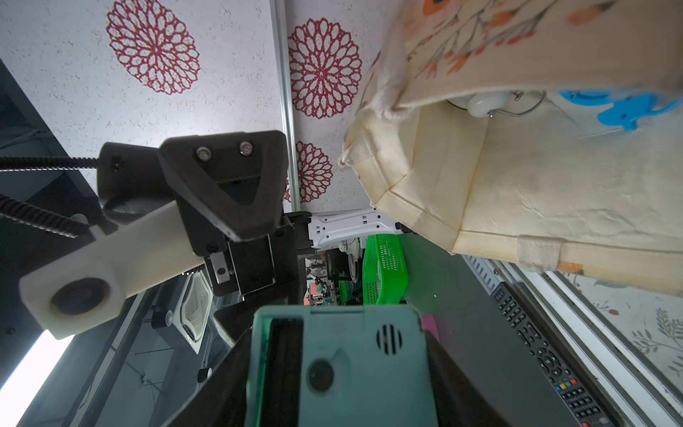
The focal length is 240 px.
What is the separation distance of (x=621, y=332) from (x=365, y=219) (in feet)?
1.194

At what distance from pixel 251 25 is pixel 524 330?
0.736 meters

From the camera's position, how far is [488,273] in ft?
1.475

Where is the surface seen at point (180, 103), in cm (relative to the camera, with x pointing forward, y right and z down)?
(59.0, -39.1, -24.3)

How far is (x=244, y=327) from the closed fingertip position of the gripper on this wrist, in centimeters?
8.6

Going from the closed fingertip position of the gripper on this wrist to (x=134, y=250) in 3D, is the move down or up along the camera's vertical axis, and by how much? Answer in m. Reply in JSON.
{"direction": "up", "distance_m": 0.028}

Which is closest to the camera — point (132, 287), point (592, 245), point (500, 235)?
point (132, 287)

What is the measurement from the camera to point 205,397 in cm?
6.2

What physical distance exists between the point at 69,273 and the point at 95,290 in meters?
0.014

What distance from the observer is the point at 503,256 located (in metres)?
0.298

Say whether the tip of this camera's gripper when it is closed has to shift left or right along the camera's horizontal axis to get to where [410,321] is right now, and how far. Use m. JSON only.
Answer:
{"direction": "right", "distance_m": 0.023}

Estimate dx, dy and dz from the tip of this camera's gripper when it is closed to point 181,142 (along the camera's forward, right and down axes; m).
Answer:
(0.010, -0.070, -0.078)

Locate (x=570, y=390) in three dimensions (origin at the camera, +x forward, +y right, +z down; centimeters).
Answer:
(30.7, 29.8, 21.7)

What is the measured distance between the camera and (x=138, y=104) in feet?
1.889

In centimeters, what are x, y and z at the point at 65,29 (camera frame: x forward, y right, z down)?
(47.7, -54.7, -33.5)

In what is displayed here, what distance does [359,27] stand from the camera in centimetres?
55.2

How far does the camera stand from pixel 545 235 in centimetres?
26.9

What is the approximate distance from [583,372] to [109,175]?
0.541 metres

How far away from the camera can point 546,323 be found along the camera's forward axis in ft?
1.125

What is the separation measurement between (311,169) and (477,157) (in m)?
0.493

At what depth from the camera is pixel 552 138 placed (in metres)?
0.300

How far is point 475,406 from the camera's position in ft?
0.197

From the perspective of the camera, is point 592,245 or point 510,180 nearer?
point 592,245

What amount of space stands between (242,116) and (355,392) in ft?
2.220

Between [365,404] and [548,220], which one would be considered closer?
[365,404]

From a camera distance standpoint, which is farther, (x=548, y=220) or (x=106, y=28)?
(x=106, y=28)

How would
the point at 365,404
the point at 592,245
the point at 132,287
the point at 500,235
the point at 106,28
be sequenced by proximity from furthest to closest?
the point at 106,28 > the point at 500,235 > the point at 592,245 > the point at 132,287 > the point at 365,404
